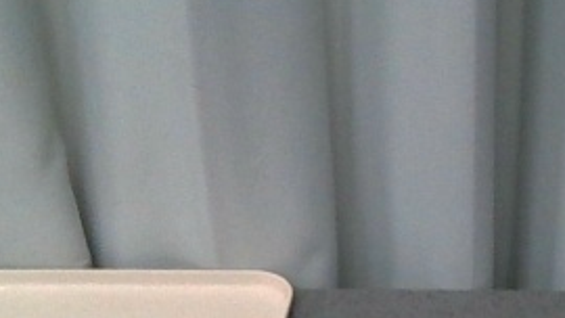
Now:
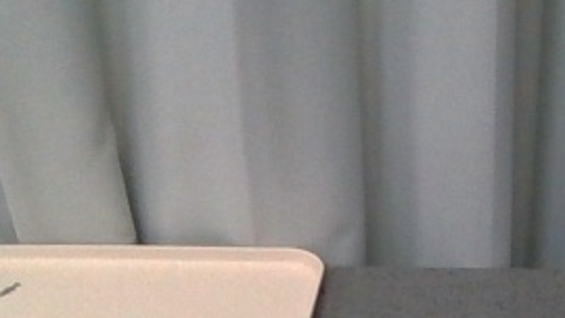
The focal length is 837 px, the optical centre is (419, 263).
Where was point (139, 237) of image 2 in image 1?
[93, 260]
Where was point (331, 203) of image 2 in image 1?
[300, 223]
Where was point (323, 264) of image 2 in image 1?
[291, 287]
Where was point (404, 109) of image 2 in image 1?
[377, 122]
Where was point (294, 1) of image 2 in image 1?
[254, 6]
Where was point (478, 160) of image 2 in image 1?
[456, 175]
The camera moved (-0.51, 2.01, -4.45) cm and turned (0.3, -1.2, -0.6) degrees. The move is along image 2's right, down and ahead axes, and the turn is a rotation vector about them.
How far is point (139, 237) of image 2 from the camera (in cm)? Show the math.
Match in image 1: (93, 260)
Lens distortion: small
Corrected for the turn = (93, 260) rotated by (-0.3, 1.2, 0.6) degrees = (113, 261)
Shift in x = 113 - 139 = -26 px
Pixels from centre = 113 - 419 = -306 px
Depth = (focal length * move right - pixels from centre * move ahead) / shift = (837 * (-0.51) - (-306) * (-4.45)) / (-26) = (-426.87 - 1361.7) / (-26) = -1788.57 / (-26) = 68.8 cm
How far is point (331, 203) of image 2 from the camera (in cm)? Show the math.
Match in image 1: (300, 223)
Lens distortion: small
Corrected for the turn = (300, 223) rotated by (-0.3, 1.2, 0.6) degrees = (318, 226)
Shift in y = 226 - 203 = 23 px
Pixels from centre = 226 - 263 = -37 px
Depth = (focal length * move down - pixels from centre * move ahead) / shift = (837 * 2.01 - (-37) * (-4.45)) / 23 = (1682.37 - 164.65) / 23 = 1517.72 / 23 = 66.0 cm
